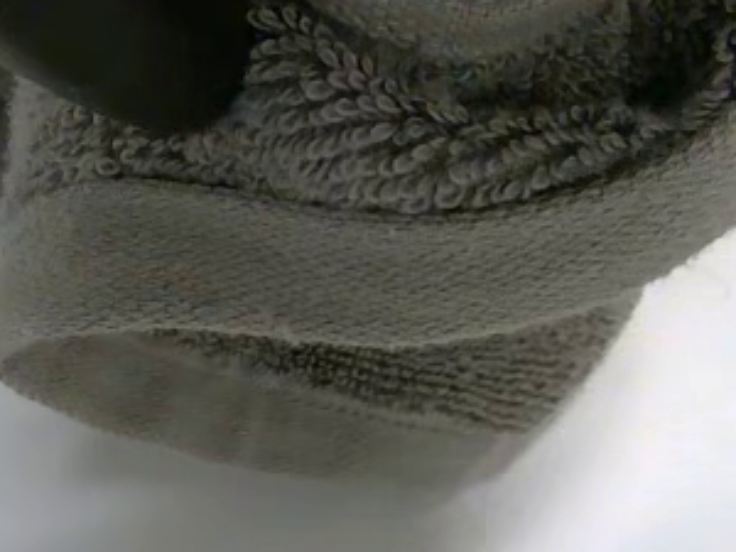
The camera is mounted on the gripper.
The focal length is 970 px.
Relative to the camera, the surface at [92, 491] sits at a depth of 20 cm.
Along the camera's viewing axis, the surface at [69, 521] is 19 cm out.
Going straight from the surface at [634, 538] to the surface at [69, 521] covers 15 cm.
